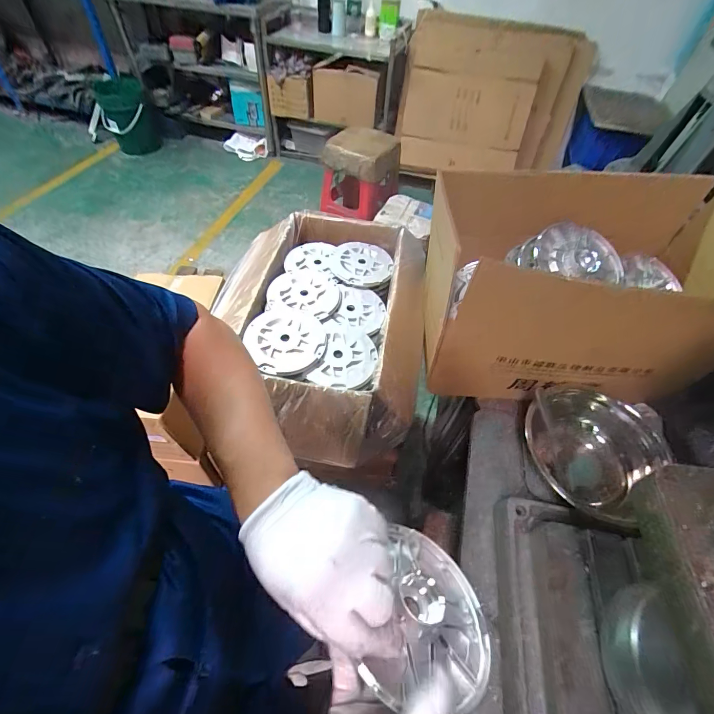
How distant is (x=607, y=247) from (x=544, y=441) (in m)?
0.336

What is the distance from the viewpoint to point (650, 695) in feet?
1.233

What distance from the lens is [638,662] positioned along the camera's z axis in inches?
15.37

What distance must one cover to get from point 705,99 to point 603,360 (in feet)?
1.640

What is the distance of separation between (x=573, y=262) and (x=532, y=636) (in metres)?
0.497

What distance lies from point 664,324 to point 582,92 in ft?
7.387

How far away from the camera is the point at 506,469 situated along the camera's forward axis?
0.639 m

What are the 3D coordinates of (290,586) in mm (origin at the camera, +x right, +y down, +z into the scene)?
(-42, 145, 232)

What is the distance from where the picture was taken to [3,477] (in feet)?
0.601

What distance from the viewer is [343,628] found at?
0.234 meters

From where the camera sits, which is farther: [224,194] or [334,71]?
[224,194]

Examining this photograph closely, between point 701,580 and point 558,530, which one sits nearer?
point 701,580

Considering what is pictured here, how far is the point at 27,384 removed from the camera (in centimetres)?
20.8

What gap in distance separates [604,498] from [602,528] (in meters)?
0.104

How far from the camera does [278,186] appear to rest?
2268mm

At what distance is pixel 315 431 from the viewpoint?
0.575 m

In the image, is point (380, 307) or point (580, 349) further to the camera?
point (380, 307)

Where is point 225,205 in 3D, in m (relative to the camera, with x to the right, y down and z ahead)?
(-0.782, -0.901, 2.171)

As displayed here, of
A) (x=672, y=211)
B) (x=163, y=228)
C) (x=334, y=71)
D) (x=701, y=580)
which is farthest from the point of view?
(x=163, y=228)

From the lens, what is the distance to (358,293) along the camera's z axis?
0.735 m

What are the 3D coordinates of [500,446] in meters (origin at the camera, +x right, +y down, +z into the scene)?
(0.260, 0.163, 0.664)

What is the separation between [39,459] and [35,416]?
25 mm

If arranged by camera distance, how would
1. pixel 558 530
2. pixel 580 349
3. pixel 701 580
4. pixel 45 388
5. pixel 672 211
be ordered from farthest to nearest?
pixel 672 211 > pixel 580 349 > pixel 558 530 > pixel 701 580 > pixel 45 388
